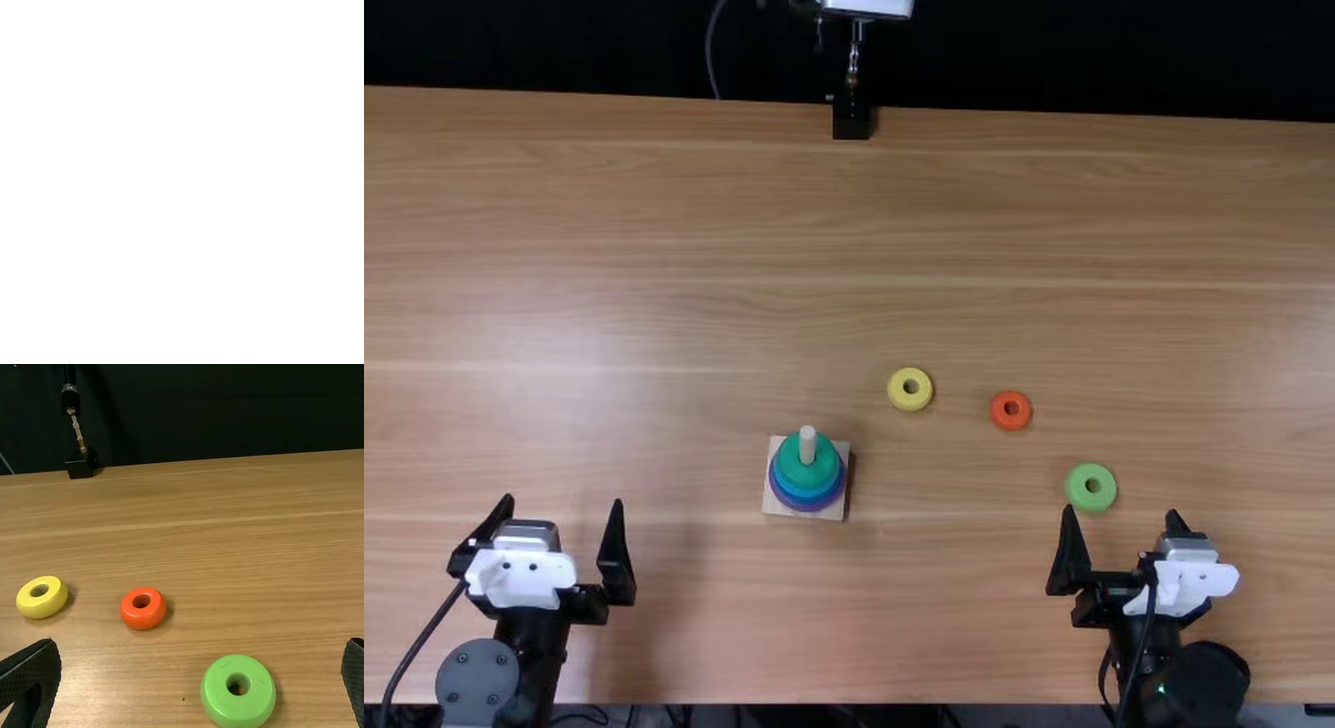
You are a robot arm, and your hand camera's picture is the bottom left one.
What is the distance between the camera and the spot at (152, 714)? Answer: about 21.7 cm
From this vantage point, how far off is the spot at (164, 488)? Answer: about 51.4 cm
Camera distance of the spot at (188, 530)? Answer: about 40.2 cm
Which sits further from the lens, the spot at (13, 682) or the spot at (232, 493)? Answer: the spot at (232, 493)
Camera distance of the spot at (152, 688)? Answer: about 23.3 cm
Depth reading at the spot at (266, 440)? Answer: about 65.1 cm
How far would I have to move to get from the spot at (152, 714) to the spot at (188, 530) in a straight line? Answer: about 23.8 cm
